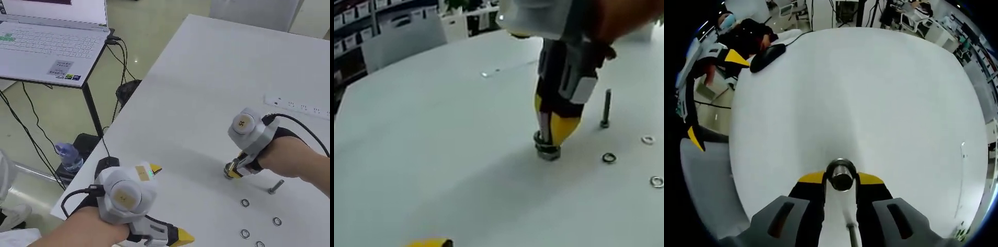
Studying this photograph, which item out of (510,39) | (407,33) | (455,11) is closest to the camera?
(510,39)

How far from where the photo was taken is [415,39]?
1.08 meters

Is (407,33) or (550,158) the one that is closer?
(550,158)

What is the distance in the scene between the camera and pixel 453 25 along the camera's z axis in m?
2.49

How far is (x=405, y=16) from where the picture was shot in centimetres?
414.5

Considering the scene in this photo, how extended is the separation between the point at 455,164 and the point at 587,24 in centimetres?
23.9

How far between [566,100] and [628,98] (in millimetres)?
242

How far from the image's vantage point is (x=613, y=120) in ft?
1.11

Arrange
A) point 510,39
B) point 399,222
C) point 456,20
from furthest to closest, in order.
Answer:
point 456,20, point 510,39, point 399,222

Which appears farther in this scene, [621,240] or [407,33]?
[407,33]

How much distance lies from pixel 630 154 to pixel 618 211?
9.9 cm

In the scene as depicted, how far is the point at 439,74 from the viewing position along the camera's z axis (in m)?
0.67

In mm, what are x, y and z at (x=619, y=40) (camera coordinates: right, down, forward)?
(461, -349, 804)

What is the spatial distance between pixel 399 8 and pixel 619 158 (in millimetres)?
5006

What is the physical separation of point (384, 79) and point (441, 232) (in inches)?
28.72

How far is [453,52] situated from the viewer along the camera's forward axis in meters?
0.89

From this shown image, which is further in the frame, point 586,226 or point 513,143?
point 513,143

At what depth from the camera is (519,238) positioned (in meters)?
0.20

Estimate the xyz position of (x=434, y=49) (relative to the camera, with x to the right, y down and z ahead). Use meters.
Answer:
(-0.323, -0.342, 1.038)

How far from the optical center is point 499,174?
0.28m

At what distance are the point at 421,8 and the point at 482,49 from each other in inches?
169.57

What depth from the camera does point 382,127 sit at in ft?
1.50

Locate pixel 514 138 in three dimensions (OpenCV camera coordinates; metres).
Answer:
(0.023, 0.022, 0.343)
